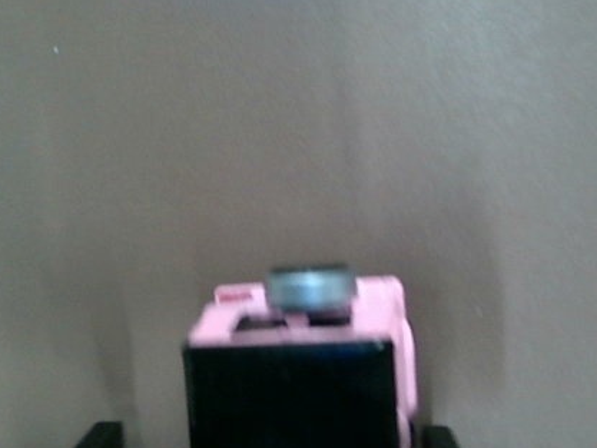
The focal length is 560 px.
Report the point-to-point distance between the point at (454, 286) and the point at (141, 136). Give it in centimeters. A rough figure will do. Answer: 10 centimeters
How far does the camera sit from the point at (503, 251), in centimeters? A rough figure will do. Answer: 15 centimeters
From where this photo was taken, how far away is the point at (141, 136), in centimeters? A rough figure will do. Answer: 16 centimeters
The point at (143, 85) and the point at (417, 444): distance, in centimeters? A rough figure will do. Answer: 13 centimeters
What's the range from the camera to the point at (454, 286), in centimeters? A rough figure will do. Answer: 15 centimeters
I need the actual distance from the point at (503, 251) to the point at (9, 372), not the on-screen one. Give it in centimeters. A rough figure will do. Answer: 15 centimeters
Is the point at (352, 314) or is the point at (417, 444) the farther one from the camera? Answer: the point at (417, 444)
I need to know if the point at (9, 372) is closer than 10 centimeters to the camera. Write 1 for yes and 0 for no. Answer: 0
